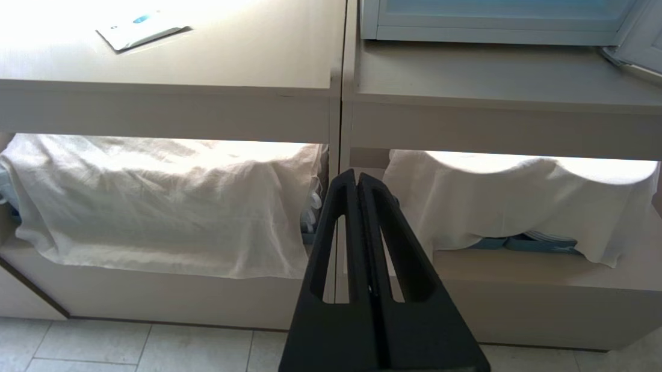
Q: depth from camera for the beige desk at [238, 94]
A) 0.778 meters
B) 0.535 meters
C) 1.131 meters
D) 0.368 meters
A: B
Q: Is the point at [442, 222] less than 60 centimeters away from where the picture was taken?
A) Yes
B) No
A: B
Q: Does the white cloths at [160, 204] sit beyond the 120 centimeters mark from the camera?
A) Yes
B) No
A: B
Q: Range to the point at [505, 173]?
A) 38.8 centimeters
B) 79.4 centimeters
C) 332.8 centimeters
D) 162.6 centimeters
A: B
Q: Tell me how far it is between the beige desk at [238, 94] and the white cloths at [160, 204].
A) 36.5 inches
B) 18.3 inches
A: B
